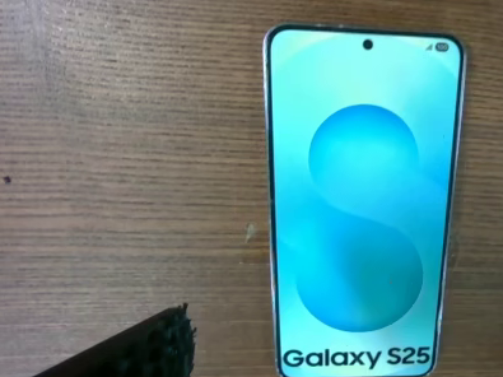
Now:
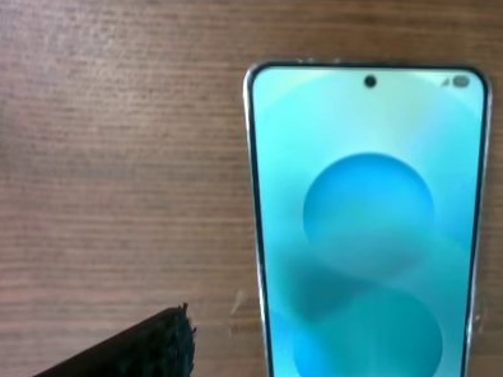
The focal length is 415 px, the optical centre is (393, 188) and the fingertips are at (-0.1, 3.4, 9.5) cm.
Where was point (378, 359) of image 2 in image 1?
[368, 288]
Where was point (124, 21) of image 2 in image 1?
out of view
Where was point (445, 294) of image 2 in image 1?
[426, 231]
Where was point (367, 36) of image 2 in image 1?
[366, 7]
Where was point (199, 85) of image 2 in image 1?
[224, 44]
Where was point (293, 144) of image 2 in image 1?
[302, 96]
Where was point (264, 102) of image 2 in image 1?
[279, 60]
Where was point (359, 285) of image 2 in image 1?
[355, 220]
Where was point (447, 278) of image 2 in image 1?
[428, 216]
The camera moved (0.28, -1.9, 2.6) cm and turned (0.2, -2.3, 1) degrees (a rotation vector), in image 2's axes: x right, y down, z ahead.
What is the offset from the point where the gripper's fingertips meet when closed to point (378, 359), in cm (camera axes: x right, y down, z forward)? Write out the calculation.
In image 1: (368, 288)
Lens distortion: small
Without the rotation = (368, 288) rotated by (-0.2, 2.3, -1) degrees = (386, 290)
Shift in y = 290 − 359 = -69 px
Pixels from centre = 290 − 188 = 102 px
Depth = (focal length × move down − pixels from centre × move ahead) / shift = (415 × (-1.9) − 102 × 2.6) / (-69) = (-788.5 − 265.2) / (-69) = -1053.7 / (-69) = 15.3 cm
Right of the camera = (x − centre x) × depth / focal length = (378 − 393) × 15.3 / 415 = -0.6 cm
Down from the camera = (y − centre y) × depth / focal length = (359 − 188) × 15.3 / 415 = 6.3 cm
From the fingertips = (right, down, depth) − fingertips = (-0.6, 6.3, 15.3) − (-0.1, 3.4, 9.5) = (-0.5, 2.9, 5.8) cm
Is that point where the fingertips would close? no
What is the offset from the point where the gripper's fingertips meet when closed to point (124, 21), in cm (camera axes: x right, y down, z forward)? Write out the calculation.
In image 1: out of view, so can't triangulate
Depth ≈ 11.5 cm
Right of the camera ≈ -7.6 cm
Down from the camera ≈ -4.7 cm
From the fingertips = (right, down, depth) − fingertips = (-7.6, -4.7, 11.5) − (-0.1, 3.4, 9.5) = (-7.5, -8.1, 2.0) cm
Is that point where the fingertips would close? no
